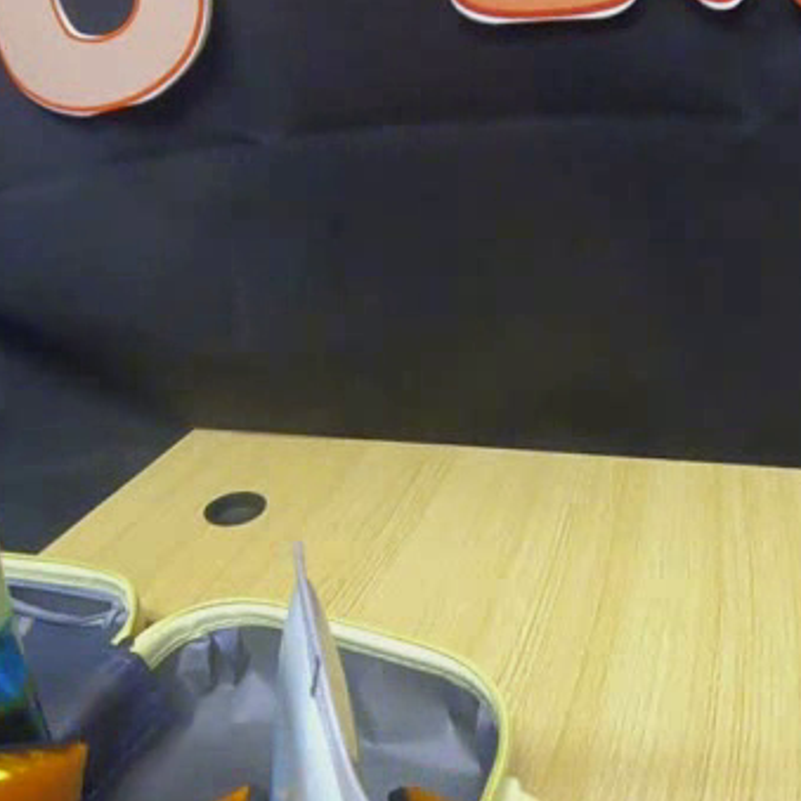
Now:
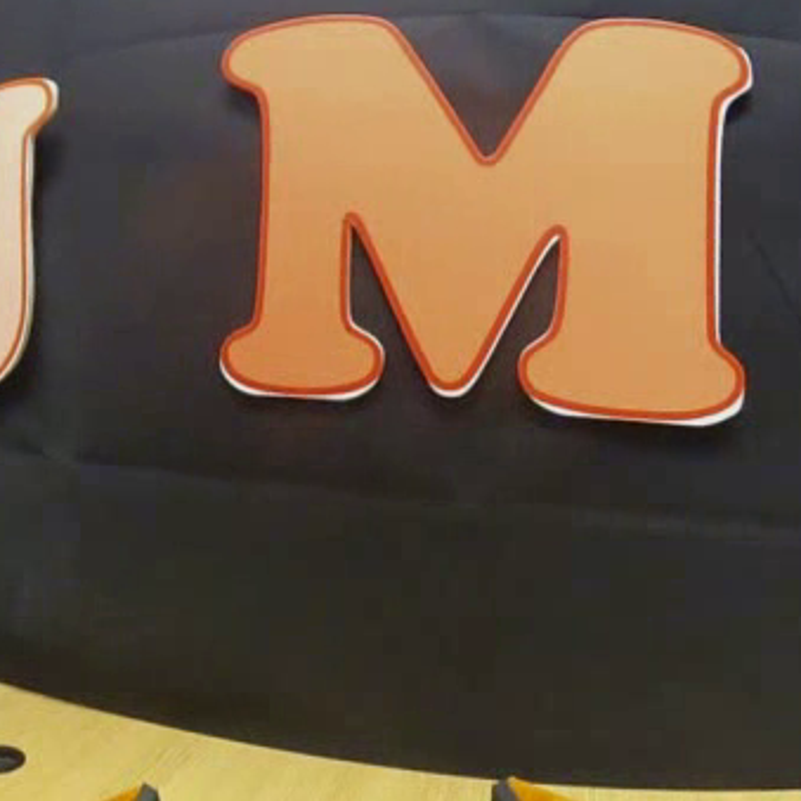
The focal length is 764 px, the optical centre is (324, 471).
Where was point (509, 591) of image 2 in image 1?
out of view
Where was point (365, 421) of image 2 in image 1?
[625, 46]
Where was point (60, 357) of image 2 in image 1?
[251, 35]
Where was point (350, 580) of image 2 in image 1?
[633, 234]
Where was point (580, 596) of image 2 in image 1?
out of view
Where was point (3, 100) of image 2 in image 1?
out of view
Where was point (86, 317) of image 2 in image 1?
out of view
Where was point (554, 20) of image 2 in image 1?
out of view
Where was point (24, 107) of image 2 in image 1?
out of view
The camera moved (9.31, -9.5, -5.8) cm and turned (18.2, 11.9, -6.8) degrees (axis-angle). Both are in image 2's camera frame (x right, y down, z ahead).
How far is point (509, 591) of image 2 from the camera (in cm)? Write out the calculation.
Same point in image 1: out of view, so can't triangulate
Depth by eye ≈ 53.9 cm
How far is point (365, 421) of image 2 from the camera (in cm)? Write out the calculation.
Same point in image 1: (625, 46)
Lens distortion: too large to triangulate
Depth by eye ≈ 52.5 cm
